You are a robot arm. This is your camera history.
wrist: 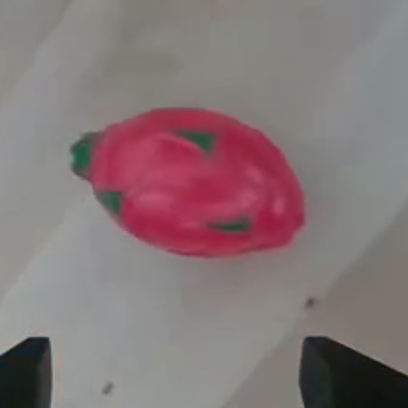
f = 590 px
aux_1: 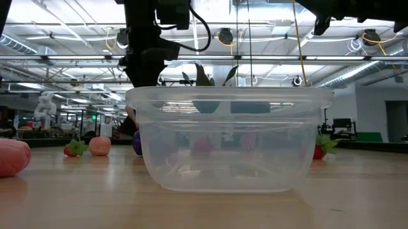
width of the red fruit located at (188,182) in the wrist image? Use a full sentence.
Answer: The real-world width of the red fruit located at (188,182) in the wrist image is close to 4.6cm.
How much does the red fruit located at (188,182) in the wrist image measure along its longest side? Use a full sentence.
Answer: Measured end to end, the red fruit located at (188,182) in the wrist image is approximately 6.5cm.
